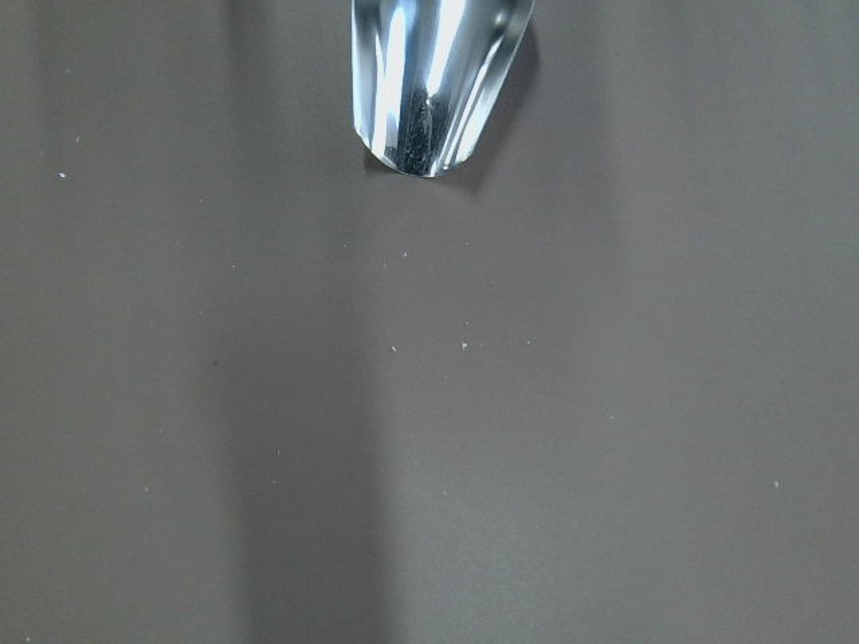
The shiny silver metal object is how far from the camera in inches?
Around 13.2 inches.
